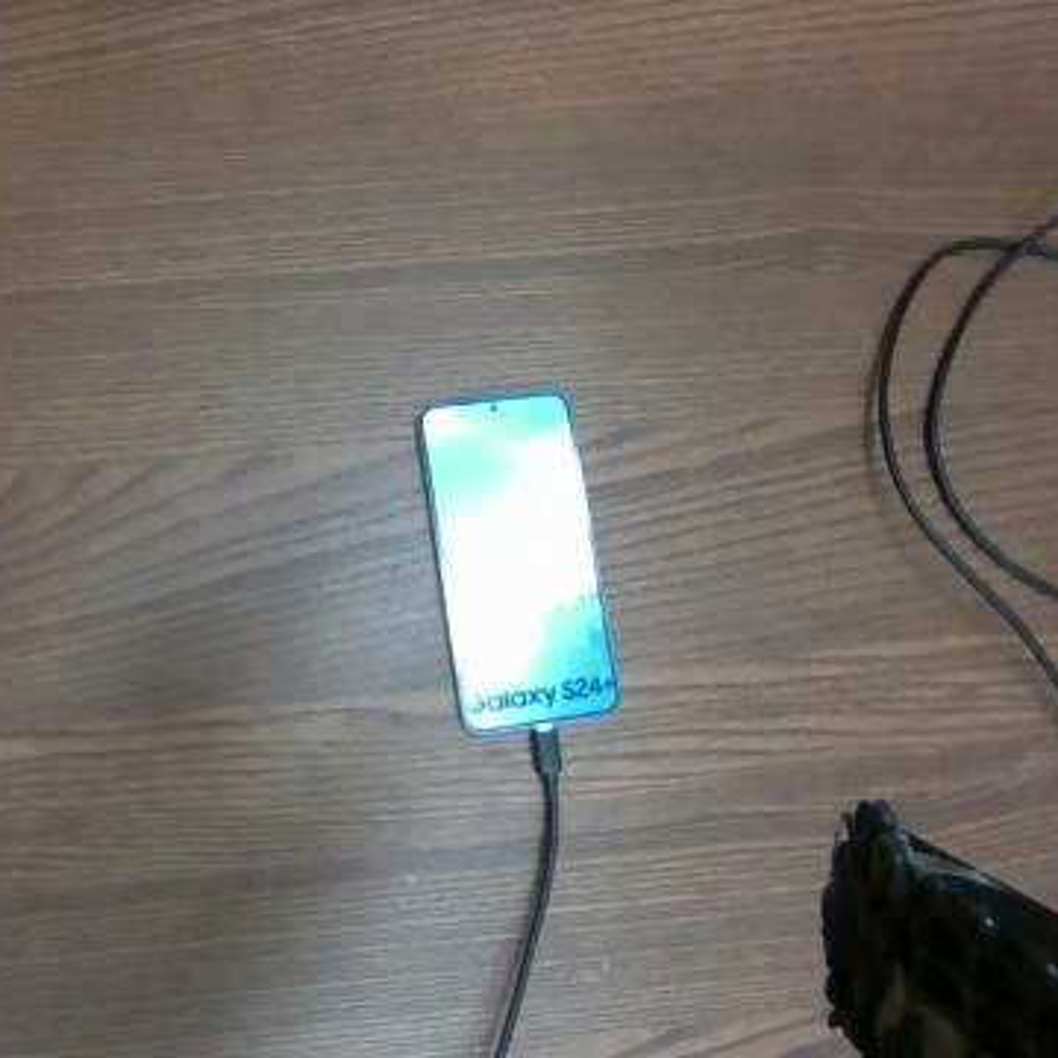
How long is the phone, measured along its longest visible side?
It's about 156 millimeters long.
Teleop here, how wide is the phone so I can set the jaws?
Somewhere near 77 millimeters.
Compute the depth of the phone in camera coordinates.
I'd estimate 461 millimeters.
